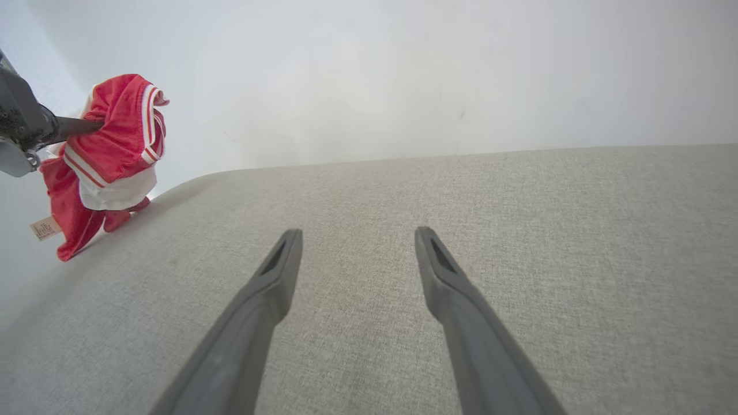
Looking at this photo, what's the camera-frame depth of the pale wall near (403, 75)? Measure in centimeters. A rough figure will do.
Around 49cm.
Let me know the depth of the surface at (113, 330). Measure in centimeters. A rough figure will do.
22cm from the camera.
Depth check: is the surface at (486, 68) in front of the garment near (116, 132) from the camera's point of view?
no
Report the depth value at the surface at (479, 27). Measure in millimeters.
Roughly 412mm.
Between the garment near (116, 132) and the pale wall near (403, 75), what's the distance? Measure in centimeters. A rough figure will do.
I get 44cm.
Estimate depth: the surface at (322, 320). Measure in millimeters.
Depth: 174mm.
